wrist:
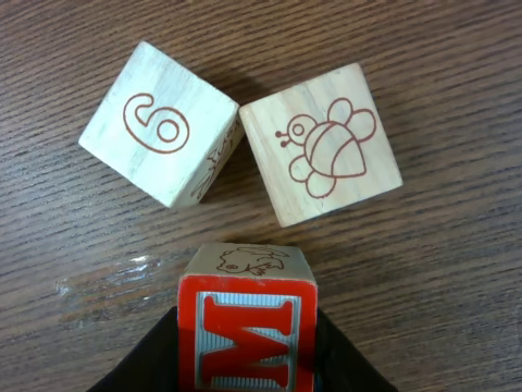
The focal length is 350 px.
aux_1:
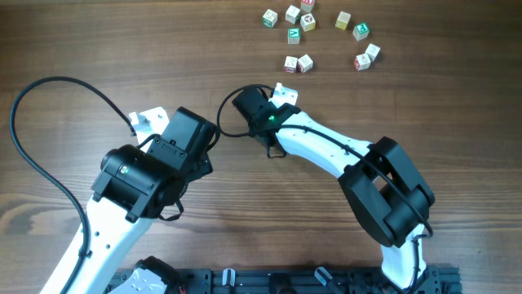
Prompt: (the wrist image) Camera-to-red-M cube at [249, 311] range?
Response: Roughly 0.077 metres.

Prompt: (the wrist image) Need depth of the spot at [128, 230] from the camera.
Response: About 0.116 metres from the camera.

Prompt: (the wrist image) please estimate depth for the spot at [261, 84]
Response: 0.112 metres, roughly.

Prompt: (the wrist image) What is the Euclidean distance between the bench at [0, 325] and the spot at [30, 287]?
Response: About 0.018 metres, straight-line.

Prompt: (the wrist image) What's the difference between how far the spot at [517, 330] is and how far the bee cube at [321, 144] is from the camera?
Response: 0.028 metres, approximately.

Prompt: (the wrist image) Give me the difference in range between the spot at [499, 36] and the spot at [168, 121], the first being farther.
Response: Around 0.024 metres deeper.

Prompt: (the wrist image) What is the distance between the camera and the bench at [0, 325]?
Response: About 0.120 metres.

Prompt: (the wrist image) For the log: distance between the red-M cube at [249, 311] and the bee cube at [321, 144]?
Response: Around 0.041 metres, point to point.

